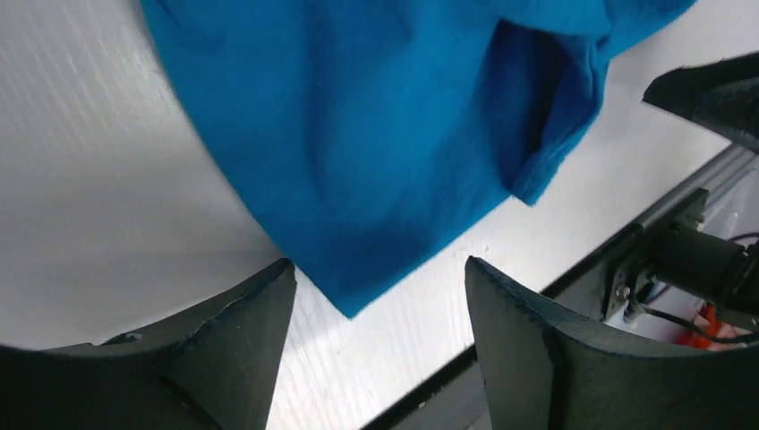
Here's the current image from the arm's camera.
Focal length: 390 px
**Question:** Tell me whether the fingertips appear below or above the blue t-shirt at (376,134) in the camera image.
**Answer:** Below

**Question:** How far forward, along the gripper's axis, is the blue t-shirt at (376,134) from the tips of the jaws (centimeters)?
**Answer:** 4.0

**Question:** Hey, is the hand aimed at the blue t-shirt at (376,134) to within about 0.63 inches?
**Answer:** No

